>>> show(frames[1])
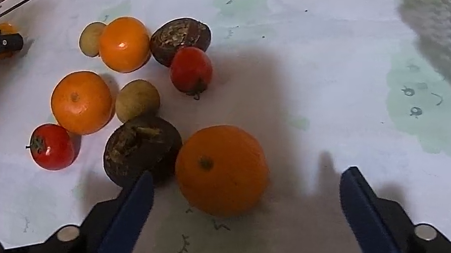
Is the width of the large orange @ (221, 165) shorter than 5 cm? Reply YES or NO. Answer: YES
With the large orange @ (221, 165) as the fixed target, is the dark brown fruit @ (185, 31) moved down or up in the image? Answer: down
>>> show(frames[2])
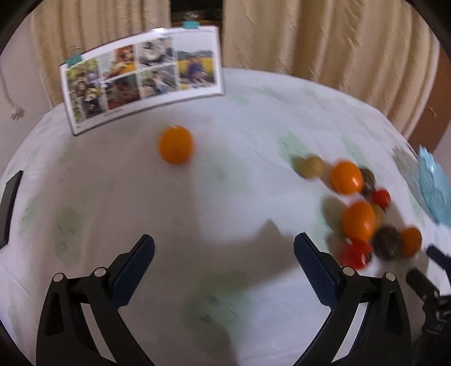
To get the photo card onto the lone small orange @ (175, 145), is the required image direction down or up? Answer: down
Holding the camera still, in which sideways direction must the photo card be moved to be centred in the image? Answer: right
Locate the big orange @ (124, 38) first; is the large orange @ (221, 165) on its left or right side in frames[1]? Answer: right
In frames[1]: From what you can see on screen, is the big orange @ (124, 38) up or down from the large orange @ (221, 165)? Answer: up
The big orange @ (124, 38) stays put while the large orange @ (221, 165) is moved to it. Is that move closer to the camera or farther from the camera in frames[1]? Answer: farther
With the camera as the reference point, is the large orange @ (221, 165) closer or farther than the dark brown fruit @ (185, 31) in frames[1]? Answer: closer
